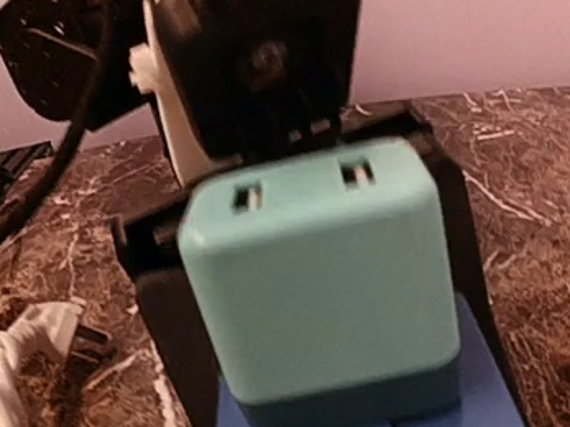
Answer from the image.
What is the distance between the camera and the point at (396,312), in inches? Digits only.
3.4

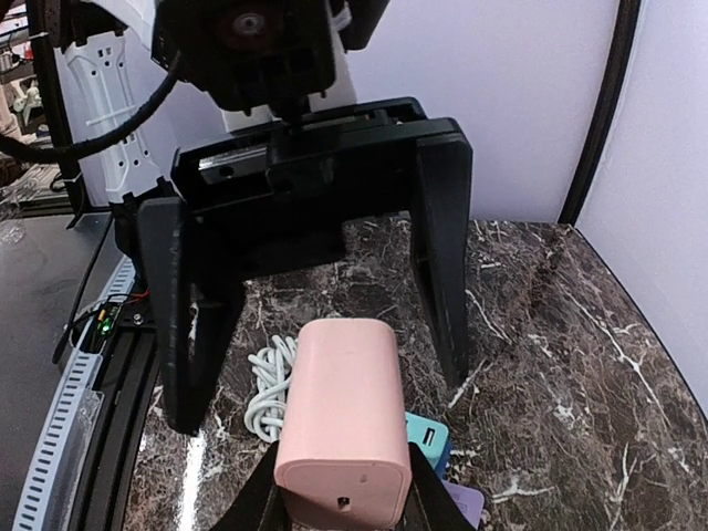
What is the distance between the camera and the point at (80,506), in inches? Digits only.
9.8

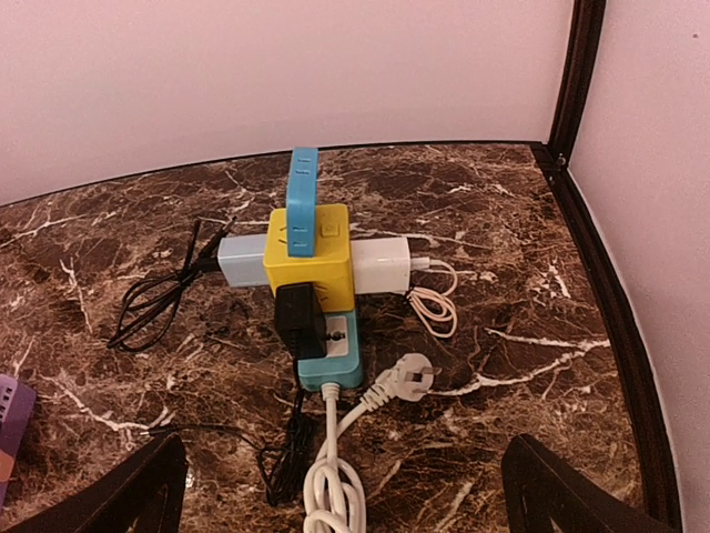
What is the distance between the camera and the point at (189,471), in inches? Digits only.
10.0

